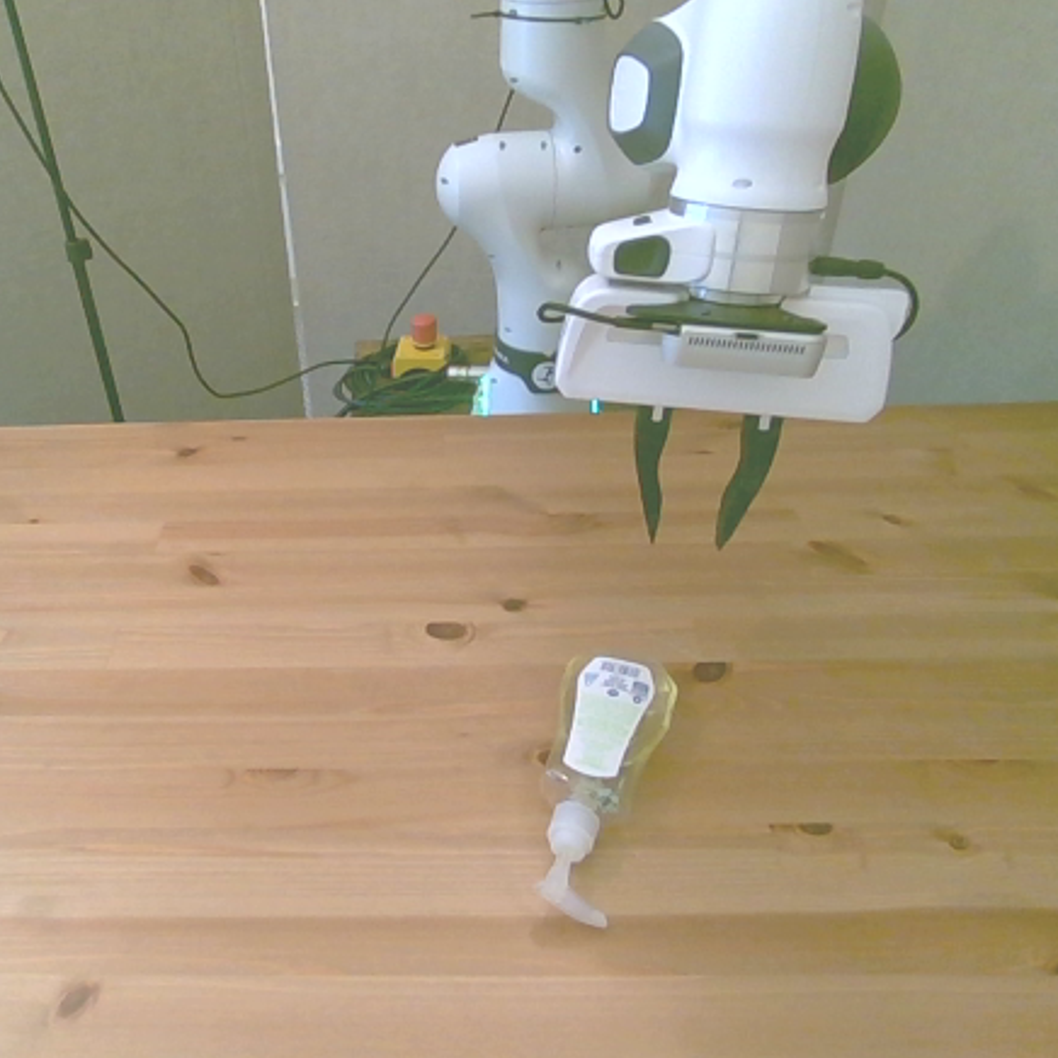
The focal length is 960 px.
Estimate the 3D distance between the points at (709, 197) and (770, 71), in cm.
6.8
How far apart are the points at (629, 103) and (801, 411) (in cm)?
21.4
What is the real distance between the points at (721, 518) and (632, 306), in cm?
15.7
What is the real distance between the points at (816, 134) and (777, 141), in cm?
2.1
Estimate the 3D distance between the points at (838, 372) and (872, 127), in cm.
15.6
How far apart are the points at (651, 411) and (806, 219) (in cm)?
14.2
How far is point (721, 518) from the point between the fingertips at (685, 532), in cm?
2.8
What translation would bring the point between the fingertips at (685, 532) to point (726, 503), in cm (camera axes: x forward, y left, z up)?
-2.4, -2.0, 2.0
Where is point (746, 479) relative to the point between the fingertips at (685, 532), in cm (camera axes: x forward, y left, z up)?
-3.3, -2.9, 3.6
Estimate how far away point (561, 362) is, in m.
0.592
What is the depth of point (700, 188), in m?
0.532
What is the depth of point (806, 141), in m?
0.507
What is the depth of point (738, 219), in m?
0.523
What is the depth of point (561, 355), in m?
0.590
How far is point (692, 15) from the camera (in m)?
0.540
